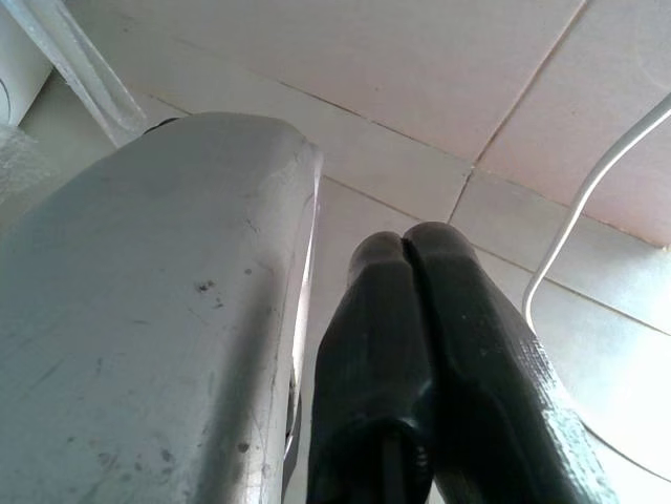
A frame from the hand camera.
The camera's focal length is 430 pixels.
camera-to-tiled floor at [441, 64] distance - 39cm
straight-line distance the tiled floor at [441, 64] to the spot at [641, 438] - 40cm
camera-to-spot at [99, 362] distance - 7cm
the spot at [603, 311] depth (from camera) - 43cm
line length the spot at [99, 362] to the spot at [603, 311] - 48cm
the spot at [618, 277] observed depth - 44cm
the spot at [641, 438] camera range - 40cm
